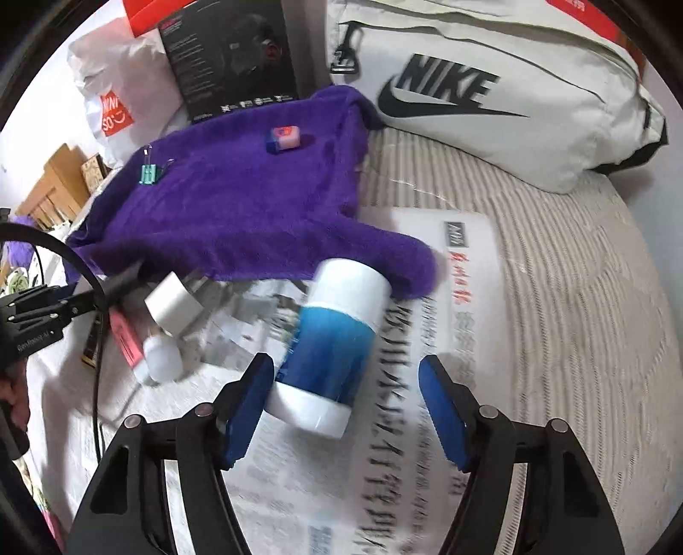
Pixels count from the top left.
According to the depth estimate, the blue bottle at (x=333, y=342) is 4.1 inches from the camera.
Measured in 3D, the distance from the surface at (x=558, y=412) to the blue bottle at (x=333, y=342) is 5.3 inches.
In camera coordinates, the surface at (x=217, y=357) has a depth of 5.3 inches.
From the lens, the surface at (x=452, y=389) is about 3.3 inches away.
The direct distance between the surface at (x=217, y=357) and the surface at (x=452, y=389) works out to 4.9 inches.
